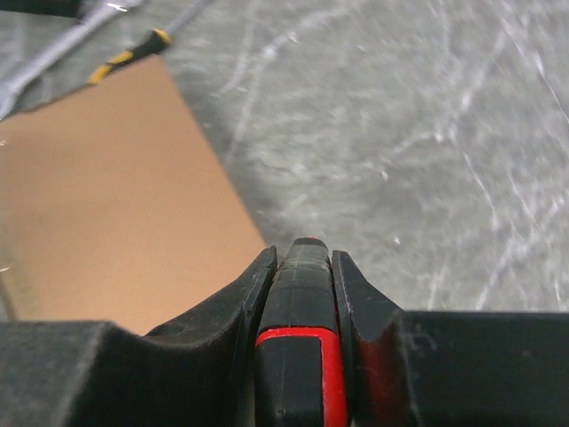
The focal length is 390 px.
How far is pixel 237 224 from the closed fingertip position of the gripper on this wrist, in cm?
17.0

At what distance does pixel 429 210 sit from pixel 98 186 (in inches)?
11.79

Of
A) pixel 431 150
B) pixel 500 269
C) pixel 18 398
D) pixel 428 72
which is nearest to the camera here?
pixel 18 398

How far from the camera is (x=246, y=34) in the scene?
437mm

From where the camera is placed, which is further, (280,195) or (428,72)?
(428,72)

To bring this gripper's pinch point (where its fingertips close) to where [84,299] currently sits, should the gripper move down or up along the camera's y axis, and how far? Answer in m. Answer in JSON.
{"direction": "down", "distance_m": 0.046}

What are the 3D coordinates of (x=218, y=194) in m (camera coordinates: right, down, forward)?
(-0.053, -0.016, 0.319)

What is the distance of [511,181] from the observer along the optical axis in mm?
382

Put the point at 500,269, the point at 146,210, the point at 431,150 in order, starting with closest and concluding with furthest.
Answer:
1. the point at 146,210
2. the point at 500,269
3. the point at 431,150

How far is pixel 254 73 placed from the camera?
423 millimetres

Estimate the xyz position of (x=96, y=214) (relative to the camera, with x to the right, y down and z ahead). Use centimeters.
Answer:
(-14.6, 0.1, 31.7)

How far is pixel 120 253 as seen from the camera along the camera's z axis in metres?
0.31

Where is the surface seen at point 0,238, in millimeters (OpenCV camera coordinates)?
(-216, 19, 315)

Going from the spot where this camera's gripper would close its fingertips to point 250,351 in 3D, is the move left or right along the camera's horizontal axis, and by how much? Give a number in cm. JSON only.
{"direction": "left", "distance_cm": 1.7}

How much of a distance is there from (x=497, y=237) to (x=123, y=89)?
0.38 m

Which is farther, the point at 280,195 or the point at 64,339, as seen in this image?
the point at 280,195

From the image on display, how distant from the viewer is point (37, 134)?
13.29 inches

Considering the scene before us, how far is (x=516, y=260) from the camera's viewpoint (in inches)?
14.14

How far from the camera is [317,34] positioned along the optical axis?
1.427 ft

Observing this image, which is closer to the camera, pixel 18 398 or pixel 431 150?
pixel 18 398

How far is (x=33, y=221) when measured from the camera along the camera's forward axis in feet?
1.04

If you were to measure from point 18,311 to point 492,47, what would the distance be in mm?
527

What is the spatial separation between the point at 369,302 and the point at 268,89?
363mm

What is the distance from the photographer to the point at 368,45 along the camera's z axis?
43.0cm

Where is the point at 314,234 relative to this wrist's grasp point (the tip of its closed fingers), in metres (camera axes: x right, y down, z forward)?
(0.020, 0.002, 0.223)

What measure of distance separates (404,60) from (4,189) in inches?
15.81

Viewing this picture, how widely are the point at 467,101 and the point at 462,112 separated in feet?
0.05
